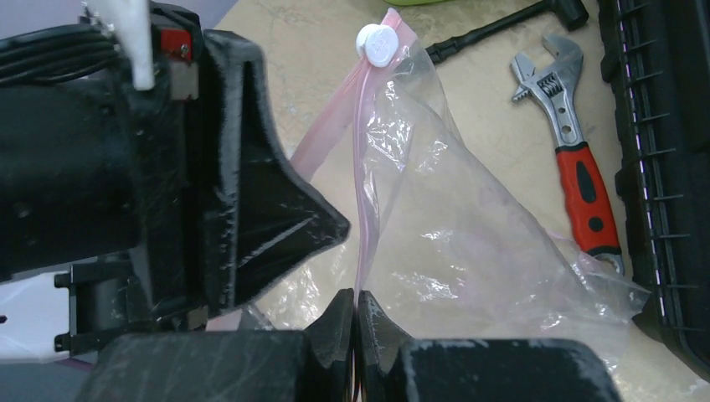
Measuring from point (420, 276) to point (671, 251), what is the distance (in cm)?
19.4

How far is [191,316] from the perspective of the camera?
4.89 inches

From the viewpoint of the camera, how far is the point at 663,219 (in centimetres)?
23.2

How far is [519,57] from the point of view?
0.38 meters

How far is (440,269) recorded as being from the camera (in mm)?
351

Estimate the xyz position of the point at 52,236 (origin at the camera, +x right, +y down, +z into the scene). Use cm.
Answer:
(-8.4, 0.8, 9.7)

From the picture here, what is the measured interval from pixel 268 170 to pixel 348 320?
64mm

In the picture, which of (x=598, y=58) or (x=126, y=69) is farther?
(x=598, y=58)

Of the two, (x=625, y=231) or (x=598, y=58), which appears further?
(x=598, y=58)

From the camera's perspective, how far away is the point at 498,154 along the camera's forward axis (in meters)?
0.38

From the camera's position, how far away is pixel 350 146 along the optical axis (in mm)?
418

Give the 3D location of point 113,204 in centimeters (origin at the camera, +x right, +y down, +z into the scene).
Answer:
(-7.1, 0.0, 10.3)

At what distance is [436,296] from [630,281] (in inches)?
6.48

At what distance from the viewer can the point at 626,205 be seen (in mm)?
329

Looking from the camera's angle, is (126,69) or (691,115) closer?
(126,69)

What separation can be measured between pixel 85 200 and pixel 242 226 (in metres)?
0.05

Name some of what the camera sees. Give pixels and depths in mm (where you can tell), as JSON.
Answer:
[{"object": "pink zipper", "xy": [362, 167]}, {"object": "bag", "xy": [469, 226], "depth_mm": 349}, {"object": "red-handled wrench", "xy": [578, 167], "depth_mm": 341}]

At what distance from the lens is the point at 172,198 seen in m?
0.11
